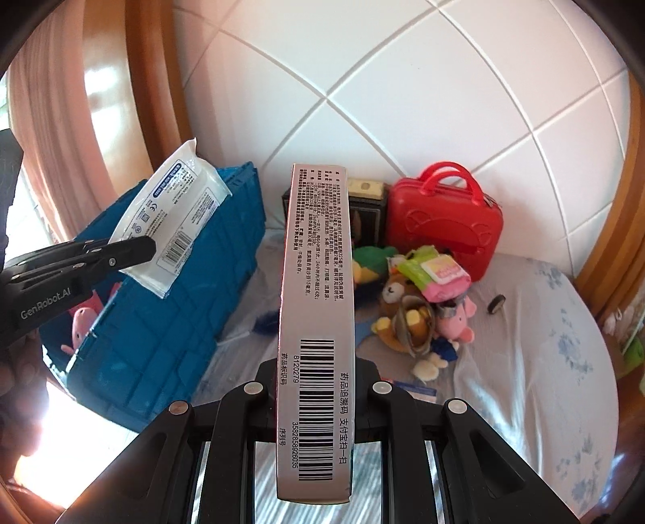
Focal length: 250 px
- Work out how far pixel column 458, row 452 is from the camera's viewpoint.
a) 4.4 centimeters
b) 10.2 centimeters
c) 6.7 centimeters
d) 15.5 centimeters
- a)
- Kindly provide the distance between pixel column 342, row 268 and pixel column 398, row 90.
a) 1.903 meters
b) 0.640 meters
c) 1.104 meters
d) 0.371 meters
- b)
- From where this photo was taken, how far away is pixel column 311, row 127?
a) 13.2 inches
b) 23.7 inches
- b)
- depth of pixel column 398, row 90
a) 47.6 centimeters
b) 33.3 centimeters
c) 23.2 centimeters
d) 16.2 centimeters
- a)
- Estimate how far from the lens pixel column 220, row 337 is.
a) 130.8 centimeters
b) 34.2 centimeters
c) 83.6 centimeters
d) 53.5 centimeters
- d)
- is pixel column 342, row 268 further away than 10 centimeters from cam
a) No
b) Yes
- a)
